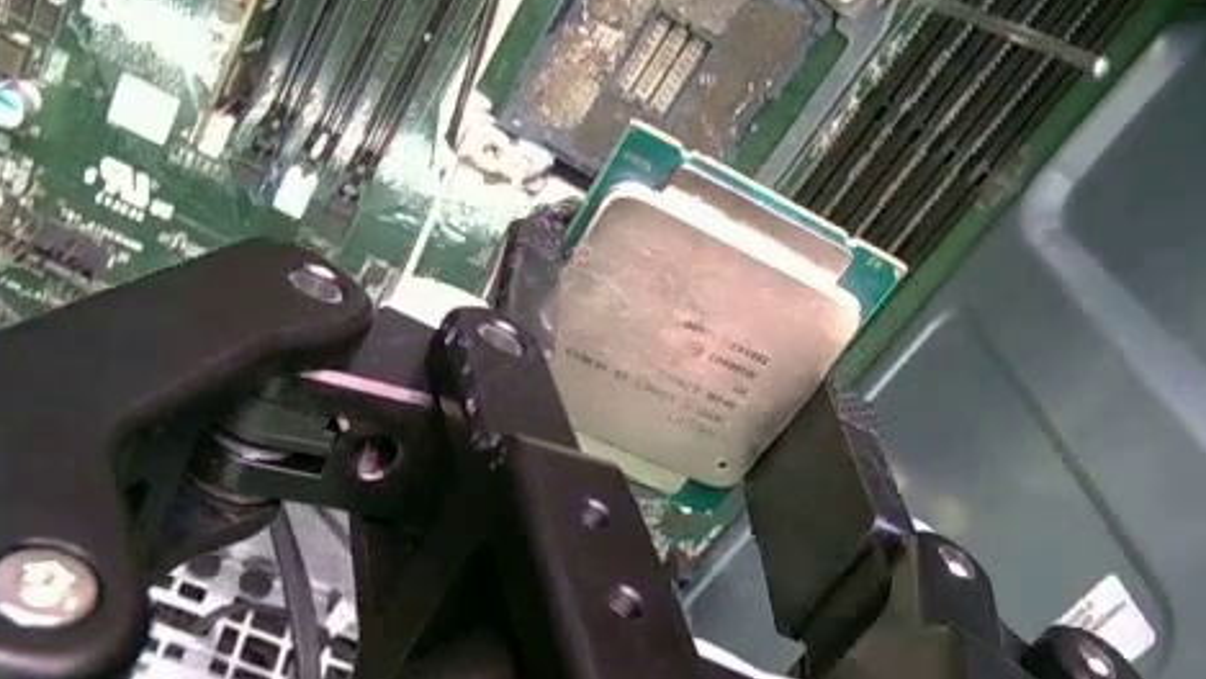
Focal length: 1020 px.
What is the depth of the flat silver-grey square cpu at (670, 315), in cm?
15.5
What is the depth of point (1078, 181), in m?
0.234
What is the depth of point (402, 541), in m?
0.112
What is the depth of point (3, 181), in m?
0.235
